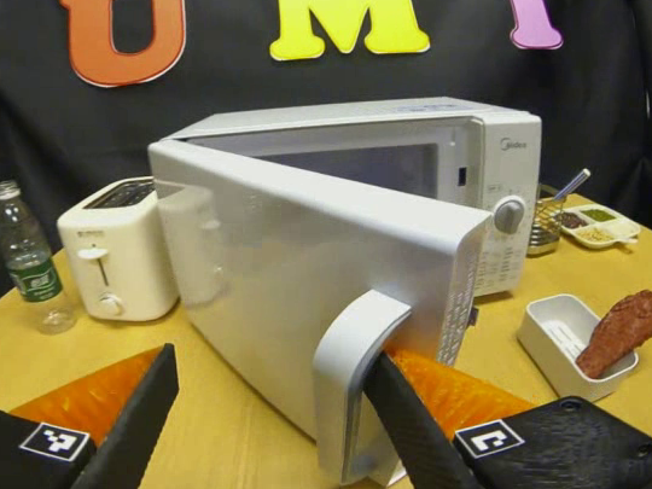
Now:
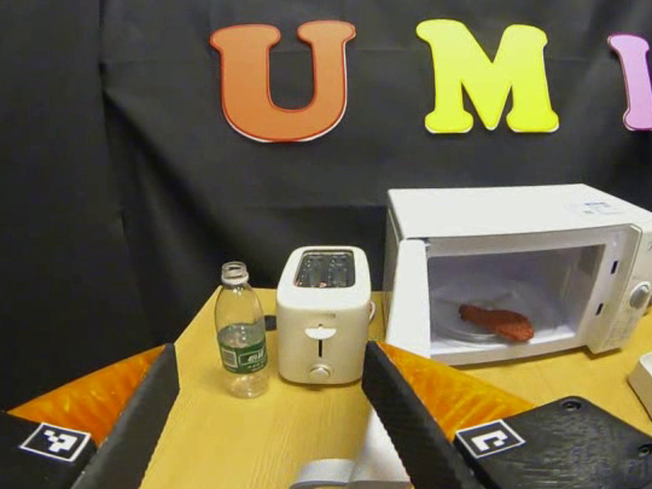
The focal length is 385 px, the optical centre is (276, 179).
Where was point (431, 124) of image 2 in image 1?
[277, 52]
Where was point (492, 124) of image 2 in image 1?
[347, 47]
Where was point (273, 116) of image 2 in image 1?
[115, 61]
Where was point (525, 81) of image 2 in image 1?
[386, 2]
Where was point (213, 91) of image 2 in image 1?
[63, 46]
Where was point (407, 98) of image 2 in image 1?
[252, 29]
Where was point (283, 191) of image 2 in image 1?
[130, 135]
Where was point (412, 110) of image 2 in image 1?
[257, 40]
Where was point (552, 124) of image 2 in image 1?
[421, 45]
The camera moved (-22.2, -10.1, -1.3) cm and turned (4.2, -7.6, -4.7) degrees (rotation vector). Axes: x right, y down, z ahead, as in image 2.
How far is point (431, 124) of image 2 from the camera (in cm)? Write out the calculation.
Same point in image 1: (277, 52)
Lens distortion: too large to triangulate
Depth by eye ~ 82.5 cm
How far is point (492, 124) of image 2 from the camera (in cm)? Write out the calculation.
Same point in image 1: (347, 47)
Lens distortion: too large to triangulate
Depth by eye ~ 80.3 cm
